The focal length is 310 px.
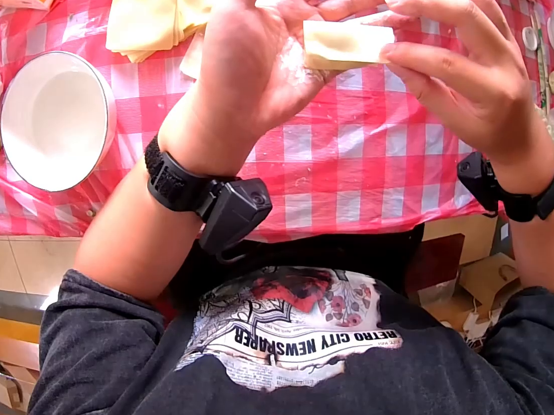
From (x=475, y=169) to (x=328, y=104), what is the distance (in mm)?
166

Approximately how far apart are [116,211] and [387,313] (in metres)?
0.306

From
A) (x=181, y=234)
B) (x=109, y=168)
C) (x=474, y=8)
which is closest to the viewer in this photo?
(x=474, y=8)

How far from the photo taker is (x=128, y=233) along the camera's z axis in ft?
0.783

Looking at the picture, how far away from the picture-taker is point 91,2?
232 millimetres

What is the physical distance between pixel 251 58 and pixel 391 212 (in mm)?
265

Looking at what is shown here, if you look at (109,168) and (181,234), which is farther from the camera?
(109,168)

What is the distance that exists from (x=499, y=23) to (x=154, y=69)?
0.301 meters

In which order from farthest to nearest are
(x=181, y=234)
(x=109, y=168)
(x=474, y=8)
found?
(x=109, y=168)
(x=181, y=234)
(x=474, y=8)

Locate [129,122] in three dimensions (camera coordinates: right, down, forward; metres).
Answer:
(-0.150, -0.086, 0.281)

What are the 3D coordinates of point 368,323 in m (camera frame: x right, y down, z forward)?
(0.102, 0.128, 0.315)

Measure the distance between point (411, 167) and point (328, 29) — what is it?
0.220 metres

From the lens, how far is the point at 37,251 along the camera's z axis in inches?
39.87

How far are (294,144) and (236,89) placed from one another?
0.472ft

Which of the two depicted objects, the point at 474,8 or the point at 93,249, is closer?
the point at 474,8

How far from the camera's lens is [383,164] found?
0.340m

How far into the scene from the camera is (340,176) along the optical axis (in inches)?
13.30

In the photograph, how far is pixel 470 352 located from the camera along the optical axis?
0.745ft

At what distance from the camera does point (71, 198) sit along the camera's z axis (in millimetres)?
298

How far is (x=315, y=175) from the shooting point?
13.05 inches

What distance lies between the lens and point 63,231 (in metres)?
0.307

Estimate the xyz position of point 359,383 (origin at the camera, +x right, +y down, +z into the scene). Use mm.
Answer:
(70, 147, 221)
